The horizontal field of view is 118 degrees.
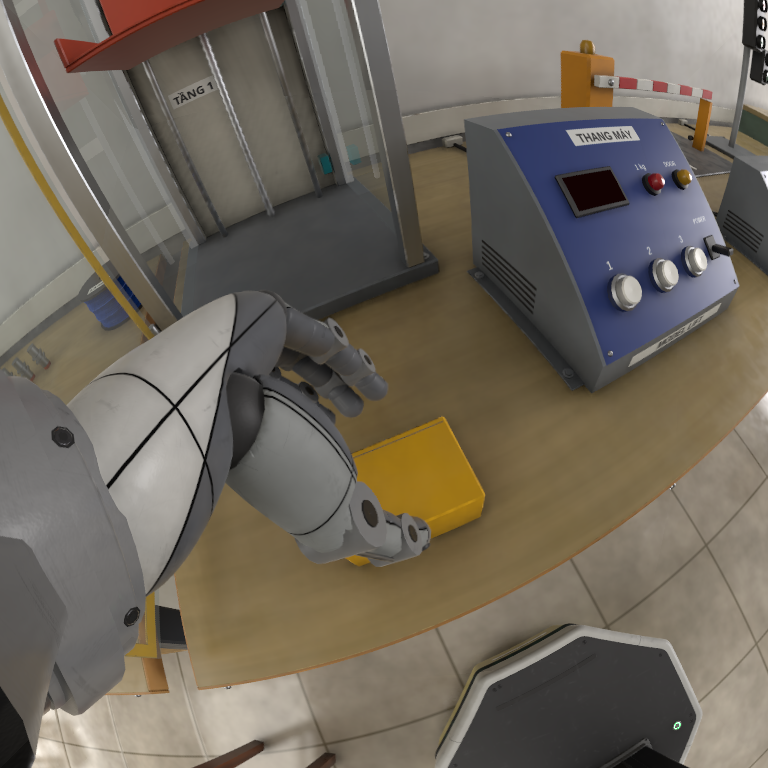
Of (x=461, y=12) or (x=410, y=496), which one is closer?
(x=410, y=496)

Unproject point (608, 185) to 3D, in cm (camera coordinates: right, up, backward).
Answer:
(18.5, 16.4, -24.0)

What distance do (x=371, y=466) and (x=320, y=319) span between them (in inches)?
8.03

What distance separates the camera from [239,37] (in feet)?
1.055

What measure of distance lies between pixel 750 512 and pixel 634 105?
126.6 centimetres

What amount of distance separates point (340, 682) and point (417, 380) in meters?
0.908

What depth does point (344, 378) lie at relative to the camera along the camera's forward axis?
0.199 m

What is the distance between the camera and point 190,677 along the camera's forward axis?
0.779 metres

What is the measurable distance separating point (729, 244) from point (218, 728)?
1584 mm

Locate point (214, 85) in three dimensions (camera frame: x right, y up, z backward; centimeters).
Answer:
(-23.4, 41.2, -36.2)

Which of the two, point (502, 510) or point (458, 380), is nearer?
point (502, 510)

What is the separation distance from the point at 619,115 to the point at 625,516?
372 mm

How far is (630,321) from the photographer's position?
9.68 inches

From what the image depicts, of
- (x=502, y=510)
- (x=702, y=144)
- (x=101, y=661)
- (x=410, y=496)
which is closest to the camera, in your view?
(x=101, y=661)

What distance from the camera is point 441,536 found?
0.233 meters

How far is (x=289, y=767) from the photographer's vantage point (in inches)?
23.62

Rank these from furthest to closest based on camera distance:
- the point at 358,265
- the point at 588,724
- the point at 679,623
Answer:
the point at 679,623 → the point at 588,724 → the point at 358,265

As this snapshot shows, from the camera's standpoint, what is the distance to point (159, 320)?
305 mm

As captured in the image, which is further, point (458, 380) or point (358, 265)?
point (358, 265)

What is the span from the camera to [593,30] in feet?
1.577

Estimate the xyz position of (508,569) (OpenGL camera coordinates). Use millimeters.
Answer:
(80, -119, -210)

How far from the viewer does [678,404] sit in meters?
0.247

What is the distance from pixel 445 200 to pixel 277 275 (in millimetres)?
266
